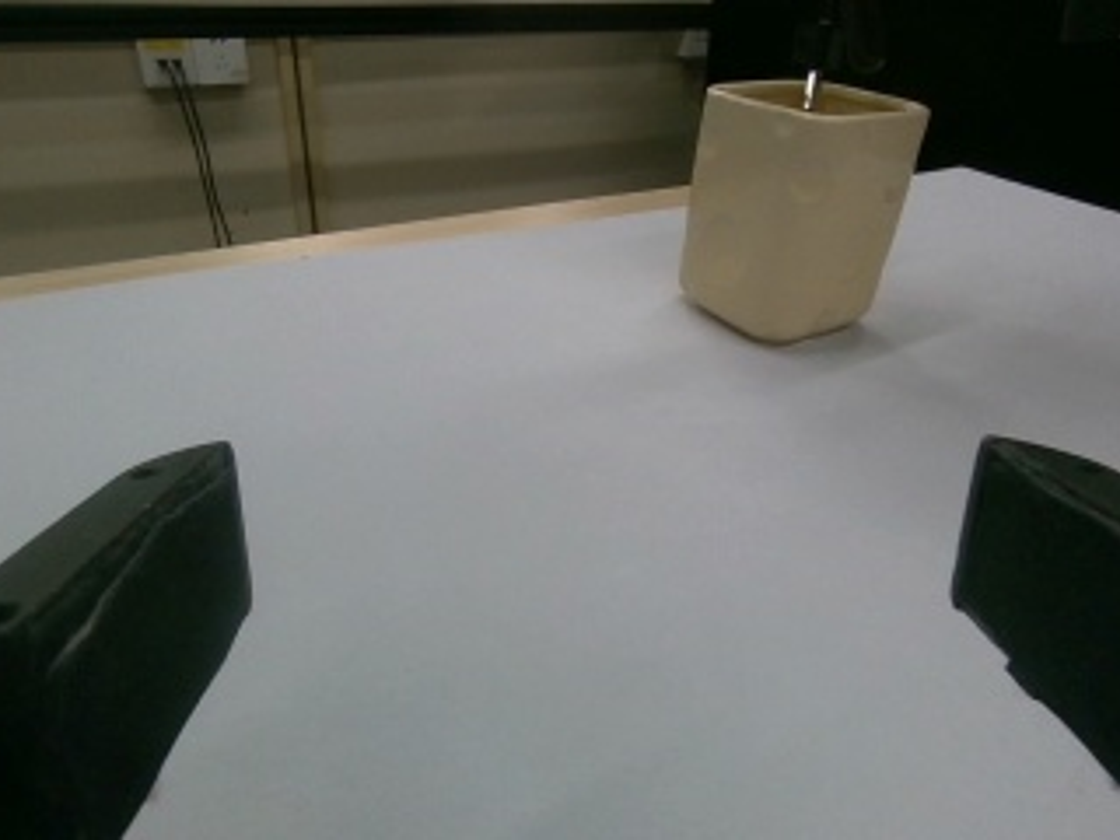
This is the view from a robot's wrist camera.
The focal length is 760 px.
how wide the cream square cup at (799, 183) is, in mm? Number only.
96
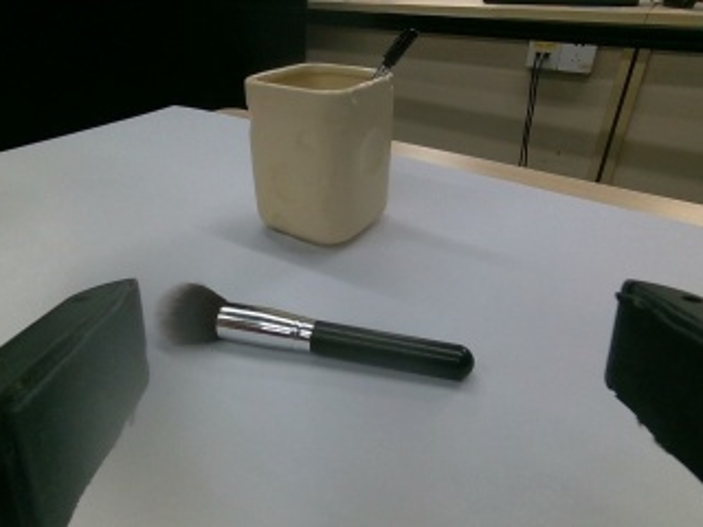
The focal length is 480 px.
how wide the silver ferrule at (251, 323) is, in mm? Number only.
18
